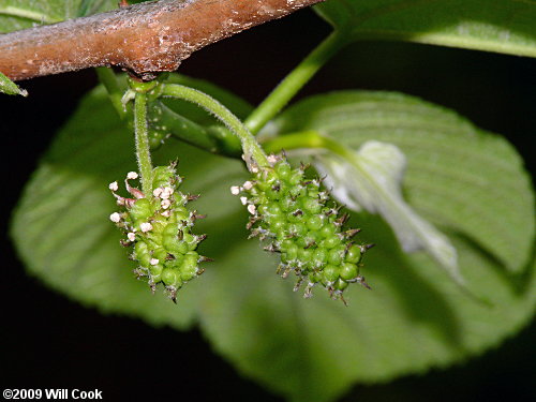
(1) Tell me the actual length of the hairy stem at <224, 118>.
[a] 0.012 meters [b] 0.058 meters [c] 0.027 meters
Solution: a
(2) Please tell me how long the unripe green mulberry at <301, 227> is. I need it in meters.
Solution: 0.015 meters
